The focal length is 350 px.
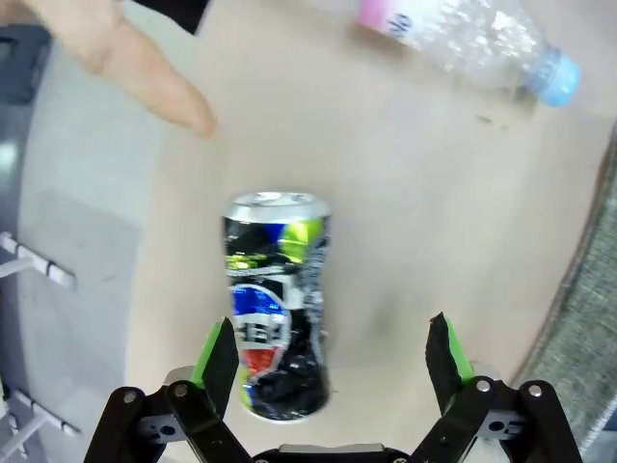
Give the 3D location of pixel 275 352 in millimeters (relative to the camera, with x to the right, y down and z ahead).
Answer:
(-18, 55, 159)

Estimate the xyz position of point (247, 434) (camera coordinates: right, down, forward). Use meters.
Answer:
(-0.048, 0.145, 0.226)

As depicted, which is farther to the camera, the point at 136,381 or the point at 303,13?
the point at 136,381

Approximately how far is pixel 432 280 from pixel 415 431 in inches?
4.63

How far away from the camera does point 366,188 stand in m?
0.185

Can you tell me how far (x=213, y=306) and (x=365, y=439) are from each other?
144mm

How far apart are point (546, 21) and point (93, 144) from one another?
54.16 inches

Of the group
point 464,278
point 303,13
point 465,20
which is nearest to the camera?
point 465,20

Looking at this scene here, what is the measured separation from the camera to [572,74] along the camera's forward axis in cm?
13.0

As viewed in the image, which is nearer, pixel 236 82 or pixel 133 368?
pixel 236 82

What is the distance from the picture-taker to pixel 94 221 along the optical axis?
116.9 cm

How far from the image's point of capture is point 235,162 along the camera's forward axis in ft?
0.607

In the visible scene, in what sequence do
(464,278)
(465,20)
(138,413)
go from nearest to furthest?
(138,413) → (465,20) → (464,278)

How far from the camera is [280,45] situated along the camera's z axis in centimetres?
17.0

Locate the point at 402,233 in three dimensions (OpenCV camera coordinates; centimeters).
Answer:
(4.9, -0.2, 18.9)

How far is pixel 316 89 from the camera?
17.4 cm

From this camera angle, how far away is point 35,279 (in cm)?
124.8

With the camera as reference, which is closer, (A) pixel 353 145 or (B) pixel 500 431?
(B) pixel 500 431

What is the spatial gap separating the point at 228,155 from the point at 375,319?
0.126 m

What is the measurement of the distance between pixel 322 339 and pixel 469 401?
4.74 inches

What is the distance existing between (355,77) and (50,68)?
157.5cm

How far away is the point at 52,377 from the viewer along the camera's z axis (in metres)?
1.380

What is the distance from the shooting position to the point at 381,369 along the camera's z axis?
208mm
